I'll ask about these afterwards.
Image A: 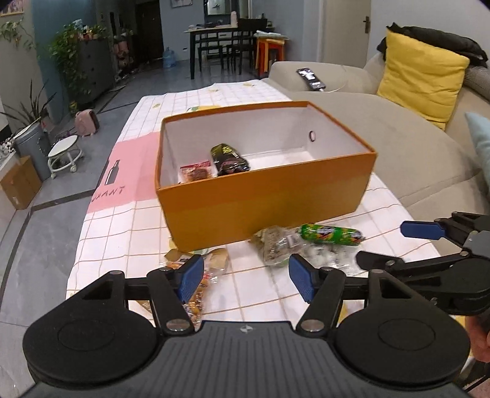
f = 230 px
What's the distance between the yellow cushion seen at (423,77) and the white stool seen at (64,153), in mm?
2013 millimetres
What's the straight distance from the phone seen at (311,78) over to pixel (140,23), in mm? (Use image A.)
5553 millimetres
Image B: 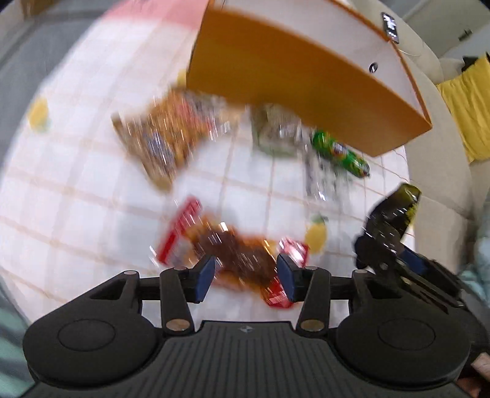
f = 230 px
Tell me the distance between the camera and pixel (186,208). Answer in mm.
191 millimetres
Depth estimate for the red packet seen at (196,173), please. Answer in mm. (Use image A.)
409 millimetres
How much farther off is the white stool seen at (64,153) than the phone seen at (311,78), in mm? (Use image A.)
201 millimetres
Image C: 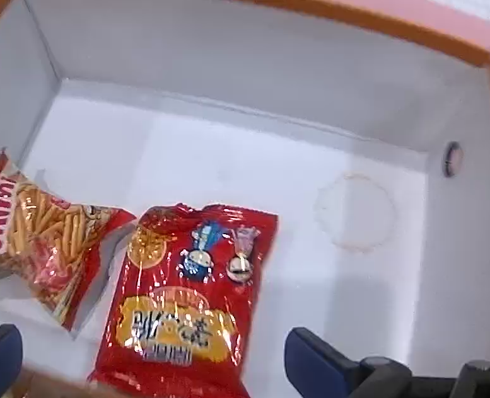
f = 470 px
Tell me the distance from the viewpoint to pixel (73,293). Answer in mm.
251 millimetres
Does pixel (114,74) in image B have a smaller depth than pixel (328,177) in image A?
Yes
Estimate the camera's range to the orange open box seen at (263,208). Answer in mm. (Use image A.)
284 millimetres
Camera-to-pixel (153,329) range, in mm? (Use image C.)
244 millimetres
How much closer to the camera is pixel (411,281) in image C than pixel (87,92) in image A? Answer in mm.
1810 millimetres
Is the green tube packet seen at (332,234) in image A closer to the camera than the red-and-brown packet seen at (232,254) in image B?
No
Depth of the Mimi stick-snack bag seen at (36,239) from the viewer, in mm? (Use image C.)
239 millimetres
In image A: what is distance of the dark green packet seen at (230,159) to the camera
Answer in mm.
406 millimetres
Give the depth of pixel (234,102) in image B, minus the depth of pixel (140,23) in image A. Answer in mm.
-3537 millimetres
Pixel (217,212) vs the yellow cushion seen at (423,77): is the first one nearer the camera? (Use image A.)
Yes
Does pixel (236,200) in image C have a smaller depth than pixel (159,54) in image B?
No
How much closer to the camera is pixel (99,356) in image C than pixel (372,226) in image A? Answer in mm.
92 millimetres
